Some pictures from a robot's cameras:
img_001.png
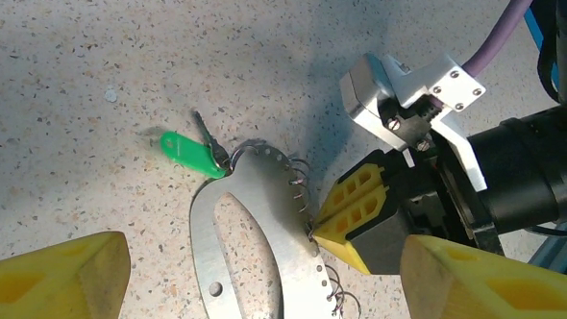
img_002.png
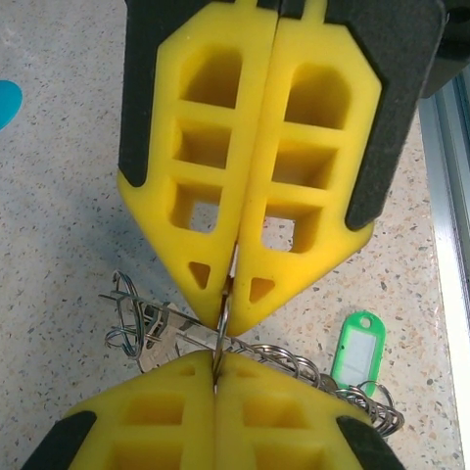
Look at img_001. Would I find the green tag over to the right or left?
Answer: left
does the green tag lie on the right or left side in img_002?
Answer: right
